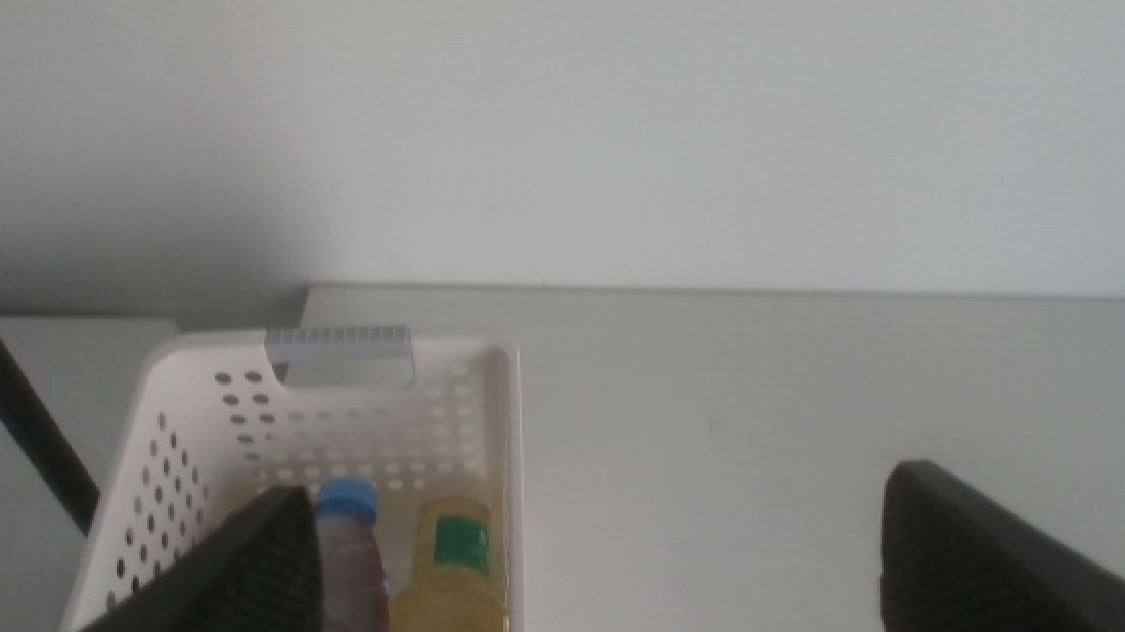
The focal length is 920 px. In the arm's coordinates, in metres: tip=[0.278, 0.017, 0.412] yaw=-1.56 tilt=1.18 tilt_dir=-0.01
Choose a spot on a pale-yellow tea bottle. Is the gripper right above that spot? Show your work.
Pale-yellow tea bottle: pixel (451, 588)
Spot straight below the gripper: below the image
Error right in the image ≈ -0.062 m
Error up in the image ≈ 0.173 m
Image right, in the arm's axes = (cos(yaw), sin(yaw)) = (cos(-1.56), sin(-1.56)) = (0.011, -1.000)
Image up, in the arm's axes = (-sin(yaw), cos(yaw)) = (1.000, 0.011)
Move = error right × image right + error up × image up = -0.062 × (0.011, -1.000) + 0.173 × (1.000, 0.011) = (0.172, 0.064) m
Target = tip + move = (0.278, 0.017) + (0.172, 0.064) = (0.450, 0.081) m
Length of the move = √(0.172² + 0.064²) = 0.184 m
Lined up (within 0.02 m)? 0.184 ≥ 0.02, so no
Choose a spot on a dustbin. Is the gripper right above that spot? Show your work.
Dustbin: pixel (230, 416)
Spot straight below the gripper: below the image
Error right in the image ≈ -0.186 m
Error up in the image ≈ 0.261 m
Image right, in the arm's axes = (cos(yaw), sin(yaw)) = (cos(-1.56), sin(-1.56)) = (0.011, -1.000)
Image up, in the arm's axes = (-sin(yaw), cos(yaw)) = (1.000, 0.011)
Move = error right × image right + error up × image up = -0.186 × (0.011, -1.000) + 0.261 × (1.000, 0.011) = (0.259, 0.189) m
Target = tip + move = (0.278, 0.017) + (0.259, 0.189) = (0.537, 0.206) m
Length of the move = √(0.259² + 0.189²) = 0.321 m
Lined up (within 0.02 m)? 0.321 ≥ 0.02, so no
